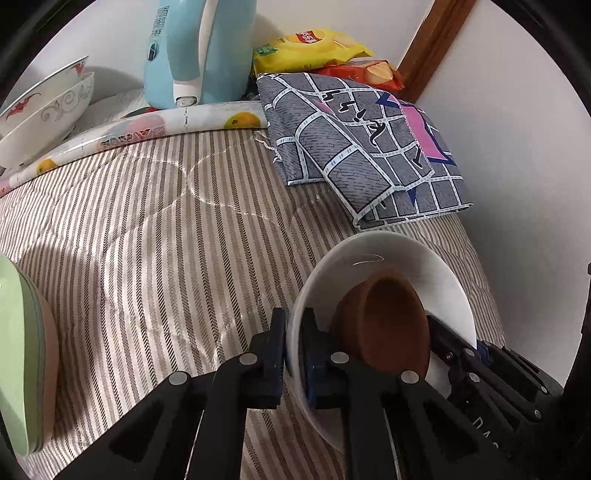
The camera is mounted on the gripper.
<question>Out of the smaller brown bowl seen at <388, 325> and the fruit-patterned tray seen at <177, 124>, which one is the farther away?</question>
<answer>The fruit-patterned tray</answer>
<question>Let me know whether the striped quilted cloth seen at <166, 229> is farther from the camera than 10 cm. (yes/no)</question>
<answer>Yes</answer>
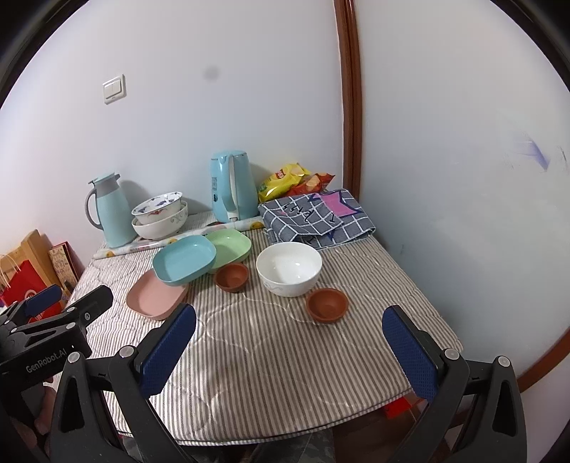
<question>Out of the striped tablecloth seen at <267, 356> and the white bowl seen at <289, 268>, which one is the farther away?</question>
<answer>The white bowl</answer>
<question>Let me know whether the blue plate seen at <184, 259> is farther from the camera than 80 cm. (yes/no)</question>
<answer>No</answer>
